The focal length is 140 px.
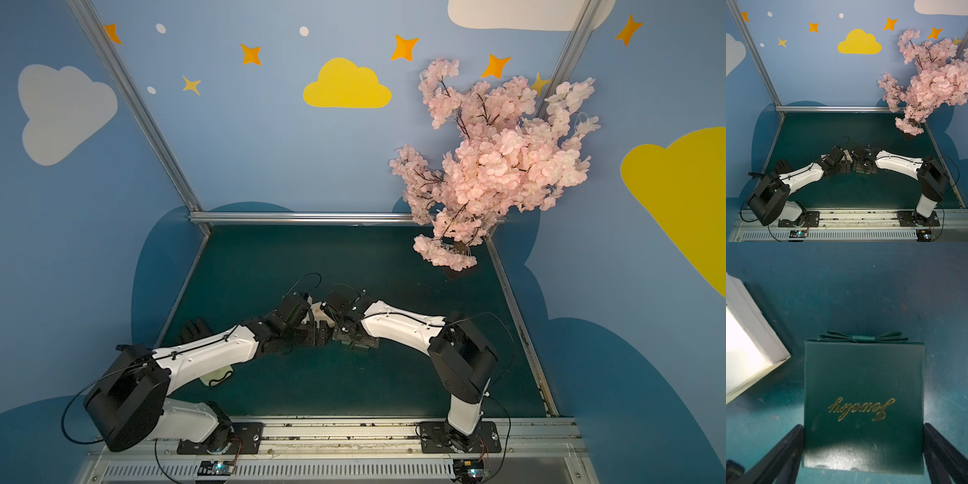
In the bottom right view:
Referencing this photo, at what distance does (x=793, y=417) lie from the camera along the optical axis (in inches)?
6.24

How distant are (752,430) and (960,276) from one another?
0.856ft

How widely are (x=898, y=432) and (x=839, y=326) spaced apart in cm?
9.8

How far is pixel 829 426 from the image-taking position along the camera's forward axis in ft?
0.291

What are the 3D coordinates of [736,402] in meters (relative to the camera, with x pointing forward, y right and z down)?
(0.166, -0.123, 0.041)

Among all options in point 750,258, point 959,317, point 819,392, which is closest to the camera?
point 819,392

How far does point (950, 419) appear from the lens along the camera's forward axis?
131 mm

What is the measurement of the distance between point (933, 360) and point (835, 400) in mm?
101

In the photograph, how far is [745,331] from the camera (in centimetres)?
11.2

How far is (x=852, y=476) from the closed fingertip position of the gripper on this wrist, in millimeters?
96

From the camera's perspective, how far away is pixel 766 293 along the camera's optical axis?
0.462ft

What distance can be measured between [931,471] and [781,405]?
147mm

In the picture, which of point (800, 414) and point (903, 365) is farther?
point (800, 414)

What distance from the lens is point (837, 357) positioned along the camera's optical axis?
0.287 ft

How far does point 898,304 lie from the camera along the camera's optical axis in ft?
0.400

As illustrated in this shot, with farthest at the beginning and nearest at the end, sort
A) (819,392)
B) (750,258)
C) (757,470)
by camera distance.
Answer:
(750,258) → (819,392) → (757,470)

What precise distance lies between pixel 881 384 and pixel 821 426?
4.6 centimetres

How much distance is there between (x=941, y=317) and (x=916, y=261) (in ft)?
0.174

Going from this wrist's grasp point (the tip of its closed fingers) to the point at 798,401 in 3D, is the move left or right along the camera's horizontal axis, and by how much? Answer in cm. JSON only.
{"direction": "left", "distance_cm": 6.1}

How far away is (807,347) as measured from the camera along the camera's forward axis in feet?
0.294

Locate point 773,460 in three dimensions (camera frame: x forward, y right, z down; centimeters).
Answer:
(7.1, -3.5, 4.4)

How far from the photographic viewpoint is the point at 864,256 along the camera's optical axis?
0.120 meters

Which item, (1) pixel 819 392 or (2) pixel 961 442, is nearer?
(1) pixel 819 392

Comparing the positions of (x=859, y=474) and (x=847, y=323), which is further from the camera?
(x=859, y=474)

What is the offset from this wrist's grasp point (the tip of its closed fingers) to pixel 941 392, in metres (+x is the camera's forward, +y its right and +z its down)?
(0.032, 0.085, -0.020)

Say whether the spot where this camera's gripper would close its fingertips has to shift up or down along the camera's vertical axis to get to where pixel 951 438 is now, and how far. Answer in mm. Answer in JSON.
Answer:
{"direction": "down", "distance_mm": 25}

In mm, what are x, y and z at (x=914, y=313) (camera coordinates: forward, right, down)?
(121, 63, -44)
